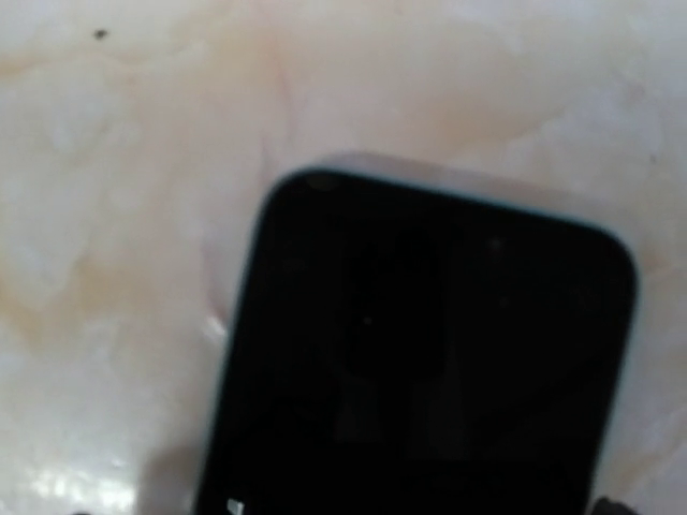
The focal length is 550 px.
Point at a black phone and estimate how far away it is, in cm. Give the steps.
Location: (427, 340)
Edge pixels: (233, 334), (607, 415)
Apparent size = sqrt((607 - 233)^2 + (415 - 334)^2) = 383 px
True size: about 7.6 cm
Depth = focal length * true size / apparent size = 550 * 7.6 / 383 = 10.9 cm
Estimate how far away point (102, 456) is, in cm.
10.7
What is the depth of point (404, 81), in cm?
10.8
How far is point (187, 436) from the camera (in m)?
0.106
